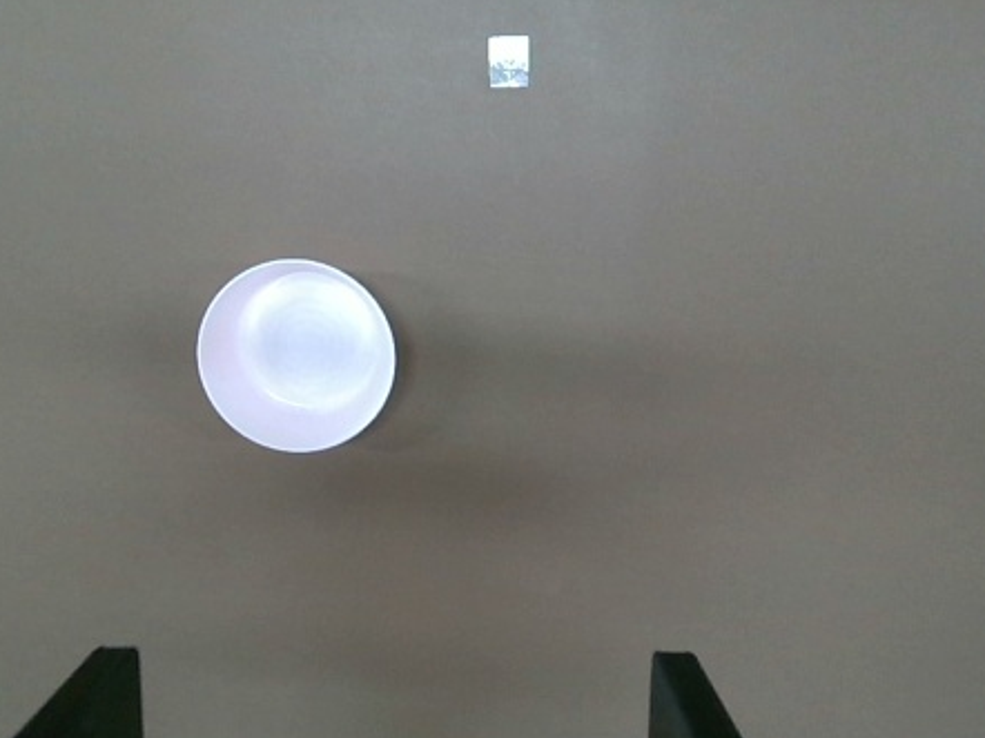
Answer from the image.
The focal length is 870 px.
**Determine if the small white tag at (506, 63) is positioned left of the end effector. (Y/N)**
N.

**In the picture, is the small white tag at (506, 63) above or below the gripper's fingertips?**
Above.

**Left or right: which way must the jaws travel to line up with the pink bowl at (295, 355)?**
left

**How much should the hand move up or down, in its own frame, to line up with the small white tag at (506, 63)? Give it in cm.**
up: 19.9

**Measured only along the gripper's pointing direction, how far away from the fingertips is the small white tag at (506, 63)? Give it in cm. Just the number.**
38.8

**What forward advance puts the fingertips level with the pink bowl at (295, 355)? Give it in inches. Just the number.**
16.2

